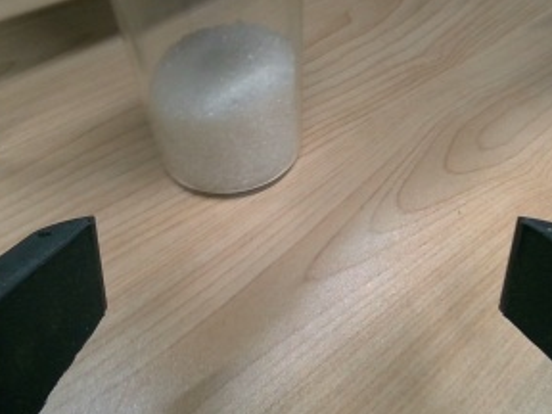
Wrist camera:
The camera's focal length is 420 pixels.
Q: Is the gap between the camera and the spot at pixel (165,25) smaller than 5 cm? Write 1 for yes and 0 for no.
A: 0
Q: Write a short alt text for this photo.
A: A clear container partly filled with white granules stands on a light wood-grain surface, with dark gripper fingers at both sides.
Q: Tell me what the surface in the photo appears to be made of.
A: The surface appears to be made of light wood, or a material with a wood-grain finish.
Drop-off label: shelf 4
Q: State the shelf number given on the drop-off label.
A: The drop-off label gives shelf 4.
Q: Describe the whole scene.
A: A clear, cylindrical container partly filled with white granules stands on a pale surface with a flowing wood-grain pattern. Its top is cut off by the upper edge of the photo. Two dark gripper fingers reach in from the left and right edges, and the surface between them is empty.
